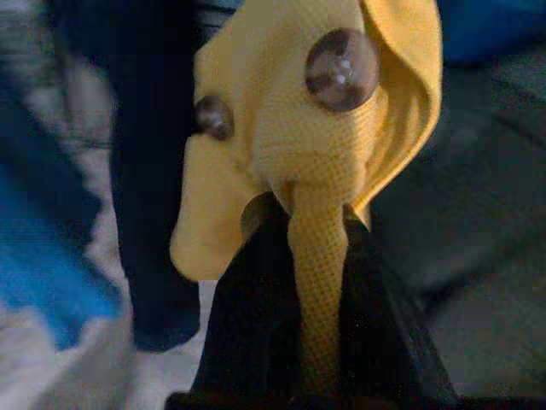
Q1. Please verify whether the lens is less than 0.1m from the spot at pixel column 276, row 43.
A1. yes

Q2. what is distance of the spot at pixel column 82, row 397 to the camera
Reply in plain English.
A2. 0.594m from the camera.

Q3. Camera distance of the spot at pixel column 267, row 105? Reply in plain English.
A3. Maybe 0.069m.

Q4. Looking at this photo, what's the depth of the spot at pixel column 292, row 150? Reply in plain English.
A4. 0.063m, roughly.

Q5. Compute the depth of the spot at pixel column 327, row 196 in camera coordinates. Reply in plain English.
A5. Estimated at 0.062m.

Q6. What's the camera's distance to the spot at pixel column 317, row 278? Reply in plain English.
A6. 0.060m.

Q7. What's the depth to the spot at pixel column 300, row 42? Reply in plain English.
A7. The spot at pixel column 300, row 42 sits about 0.063m away.

